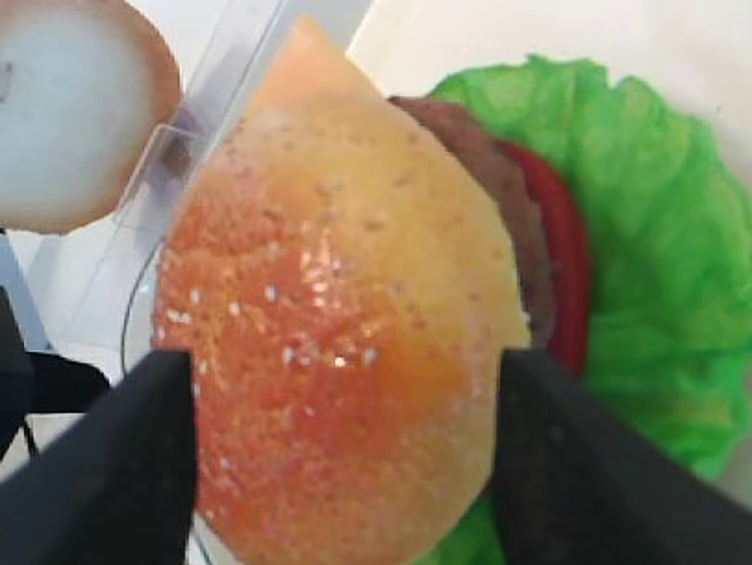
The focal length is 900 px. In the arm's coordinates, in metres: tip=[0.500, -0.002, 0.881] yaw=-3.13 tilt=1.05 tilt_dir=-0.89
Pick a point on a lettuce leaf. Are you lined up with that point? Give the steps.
Lettuce leaf: at (680, 325)
Going straight down, the gripper lands at: (460, 426)
Offset right in the image ≈ 0.017 m
Offset up in the image ≈ 0.020 m
Image right, in the arm's axes = (cos(yaw), sin(yaw)) = (cos(-3.13), sin(-3.13)) = (-1.000, -0.012)
Image up, in the arm's axes = (-sin(yaw), cos(yaw)) = (0.012, -1.000)
Move = offset right · image right + offset up · image up = 0.017 · (-1.000, -0.012) + 0.020 · (0.012, -1.000) = (-0.017, -0.020) m
New position = tip + move = (0.500, -0.002) + (-0.017, -0.020) = (0.483, -0.022) m
Length of the move = √((-0.017)² + (-0.020)²) = 0.026 m
Lined up (within 0.02 m)? 0.026 ≥ 0.02, so no
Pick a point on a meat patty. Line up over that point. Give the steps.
Meat patty: at (458, 130)
Going straight down, the gripper lands at: (460, 426)
Offset right in the image ≈ -0.014 m
Offset up in the image ≈ 0.063 m
Image right, in the arm's axes = (cos(yaw), sin(yaw)) = (cos(-3.13), sin(-3.13)) = (-1.000, -0.012)
Image up, in the arm's axes = (-sin(yaw), cos(yaw)) = (0.012, -1.000)
Move = offset right · image right + offset up · image up = -0.014 · (-1.000, -0.012) + 0.063 · (0.012, -1.000) = (0.015, -0.063) m
New position = tip + move = (0.500, -0.002) + (0.015, -0.063) = (0.515, -0.065) m
Length of the move = √(0.015² + (-0.063)²) = 0.065 m
Lined up before moving (within 0.02 m)? 0.065 ≥ 0.02, so no
